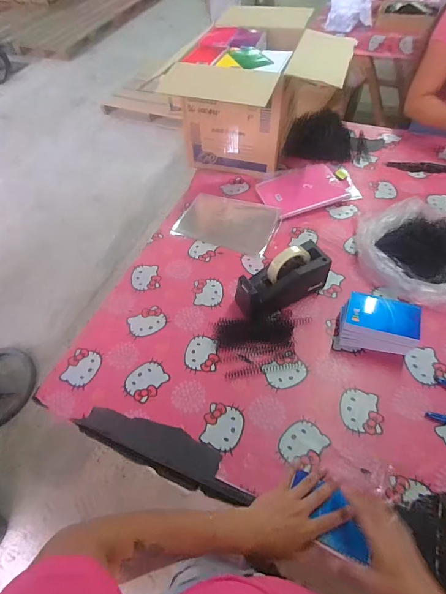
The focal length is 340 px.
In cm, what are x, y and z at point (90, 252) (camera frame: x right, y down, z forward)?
(-85.5, -28.8, 223.2)

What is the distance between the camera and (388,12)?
185.2cm

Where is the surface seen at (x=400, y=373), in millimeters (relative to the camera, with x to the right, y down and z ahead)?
(352, 152, 681)

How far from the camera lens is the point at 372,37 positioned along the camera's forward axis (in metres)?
1.914

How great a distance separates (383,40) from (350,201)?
154.6cm

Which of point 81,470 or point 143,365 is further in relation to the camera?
point 81,470

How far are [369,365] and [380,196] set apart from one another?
0.560m

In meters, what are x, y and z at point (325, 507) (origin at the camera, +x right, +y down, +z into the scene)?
(0.160, 0.331, 0.540)

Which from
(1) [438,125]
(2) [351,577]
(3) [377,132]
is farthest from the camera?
(3) [377,132]

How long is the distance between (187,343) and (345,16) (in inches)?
77.35

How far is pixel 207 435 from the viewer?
63.0 centimetres

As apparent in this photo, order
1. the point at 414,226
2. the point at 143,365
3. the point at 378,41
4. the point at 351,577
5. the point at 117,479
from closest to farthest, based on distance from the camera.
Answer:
the point at 351,577 → the point at 143,365 → the point at 414,226 → the point at 117,479 → the point at 378,41

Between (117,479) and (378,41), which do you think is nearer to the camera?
(117,479)

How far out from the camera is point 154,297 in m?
0.829

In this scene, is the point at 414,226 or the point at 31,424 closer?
the point at 414,226

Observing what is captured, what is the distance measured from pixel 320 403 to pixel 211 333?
26.5 centimetres

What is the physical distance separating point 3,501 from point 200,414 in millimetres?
1284

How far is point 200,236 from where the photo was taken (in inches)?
37.36

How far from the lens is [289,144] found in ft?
3.740

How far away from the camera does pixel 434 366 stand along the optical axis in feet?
2.272

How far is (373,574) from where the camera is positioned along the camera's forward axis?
0.443 meters

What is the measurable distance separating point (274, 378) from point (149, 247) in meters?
0.489

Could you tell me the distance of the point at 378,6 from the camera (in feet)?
6.082
